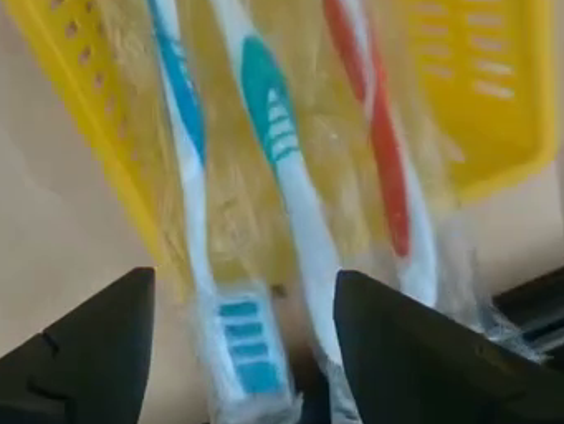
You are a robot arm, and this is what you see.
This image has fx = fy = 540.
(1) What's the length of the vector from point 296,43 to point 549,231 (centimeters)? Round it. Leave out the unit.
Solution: 17
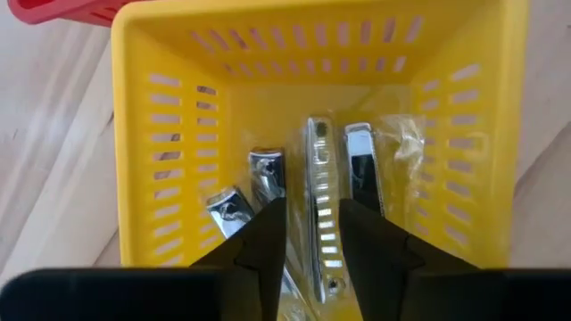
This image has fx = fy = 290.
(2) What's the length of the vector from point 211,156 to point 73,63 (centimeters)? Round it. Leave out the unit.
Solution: 10
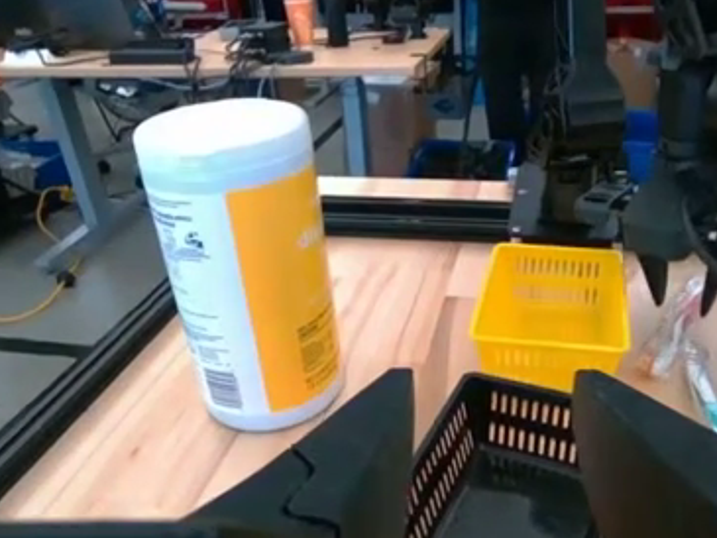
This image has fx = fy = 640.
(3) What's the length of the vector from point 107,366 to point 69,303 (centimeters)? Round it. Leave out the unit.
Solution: 216
